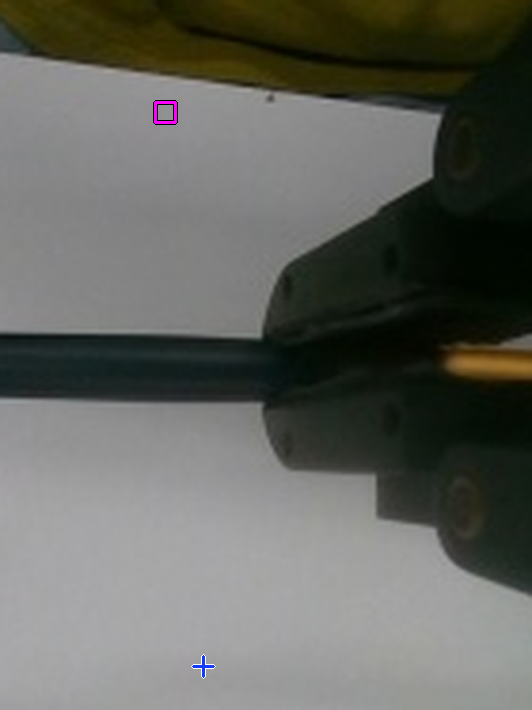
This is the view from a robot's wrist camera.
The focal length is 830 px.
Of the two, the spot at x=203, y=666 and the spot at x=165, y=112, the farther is the spot at x=165, y=112.
